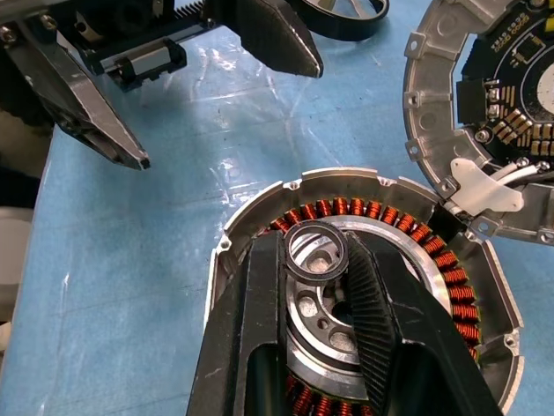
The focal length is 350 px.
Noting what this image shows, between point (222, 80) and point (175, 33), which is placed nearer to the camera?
point (175, 33)

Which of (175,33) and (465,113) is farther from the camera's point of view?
(175,33)

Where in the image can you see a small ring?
(319, 248)

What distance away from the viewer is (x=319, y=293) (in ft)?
0.32

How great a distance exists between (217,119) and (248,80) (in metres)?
0.04

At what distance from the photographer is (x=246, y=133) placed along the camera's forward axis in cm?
19.9

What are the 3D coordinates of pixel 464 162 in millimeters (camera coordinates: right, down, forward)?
(60, -14, 111)

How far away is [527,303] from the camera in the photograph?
0.14 meters

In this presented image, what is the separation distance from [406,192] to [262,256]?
0.07m

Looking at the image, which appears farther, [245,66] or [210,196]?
[245,66]

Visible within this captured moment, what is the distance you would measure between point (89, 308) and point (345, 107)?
0.17 m

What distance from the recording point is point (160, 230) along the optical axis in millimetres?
167

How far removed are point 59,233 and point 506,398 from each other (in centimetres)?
18.7

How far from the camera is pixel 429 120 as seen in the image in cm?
11.7

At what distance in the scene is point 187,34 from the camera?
161 millimetres

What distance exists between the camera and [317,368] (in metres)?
0.09

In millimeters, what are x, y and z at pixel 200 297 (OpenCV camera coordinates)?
(-33, 38, 148)

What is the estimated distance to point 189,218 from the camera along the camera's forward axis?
0.558 ft
